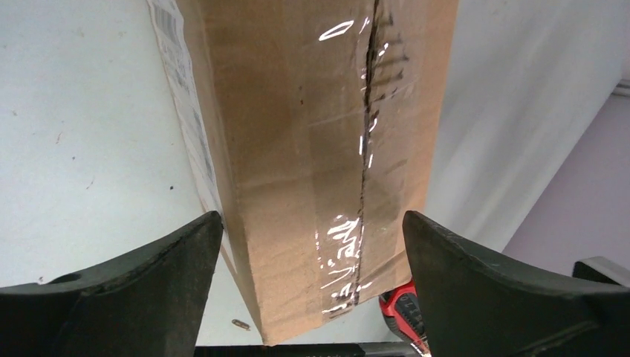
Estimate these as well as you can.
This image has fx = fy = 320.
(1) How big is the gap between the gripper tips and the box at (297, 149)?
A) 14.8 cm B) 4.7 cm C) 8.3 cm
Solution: B) 4.7 cm
